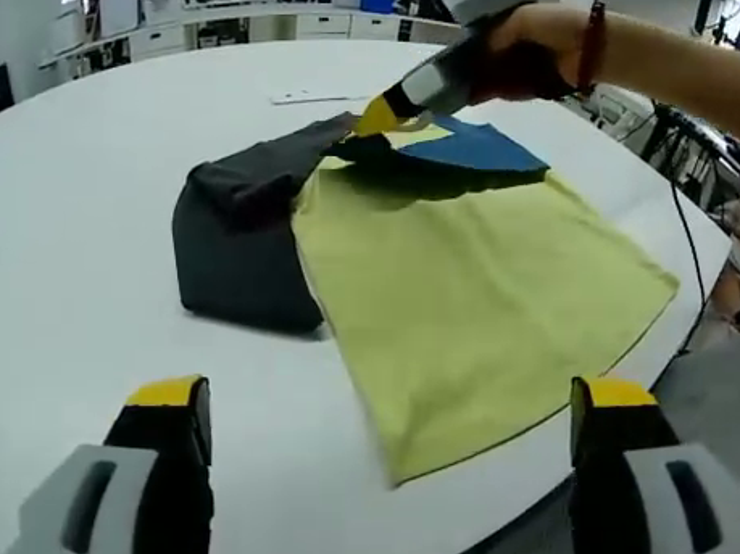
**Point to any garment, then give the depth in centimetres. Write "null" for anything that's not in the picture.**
(476, 287), 25.9 cm

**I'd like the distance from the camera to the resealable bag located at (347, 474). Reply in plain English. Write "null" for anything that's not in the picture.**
null

